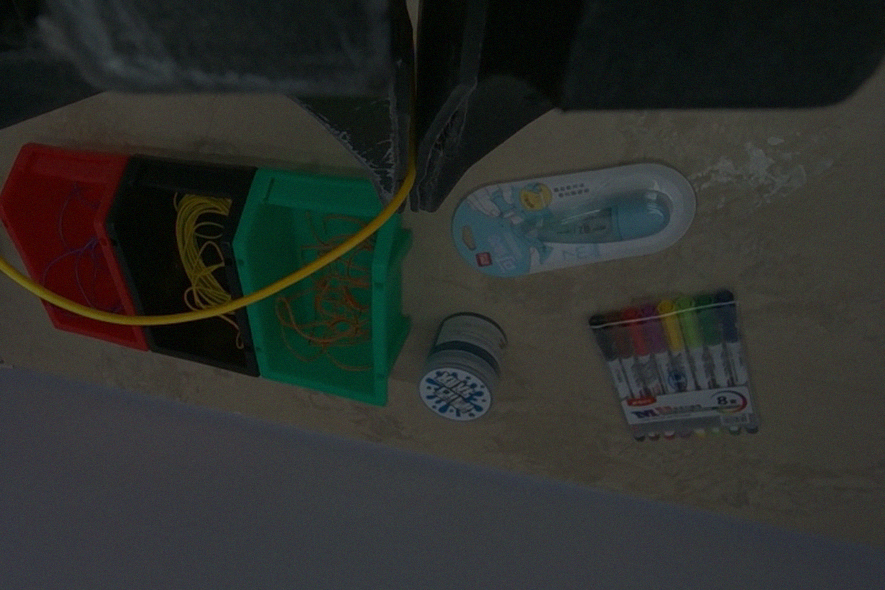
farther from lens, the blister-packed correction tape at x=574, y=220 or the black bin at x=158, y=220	The black bin
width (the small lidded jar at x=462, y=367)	2.4 inches
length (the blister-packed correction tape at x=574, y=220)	6.6 inches
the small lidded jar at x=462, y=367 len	3.6 inches
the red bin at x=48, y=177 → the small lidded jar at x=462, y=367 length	16.6 inches
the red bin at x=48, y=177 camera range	19.5 inches
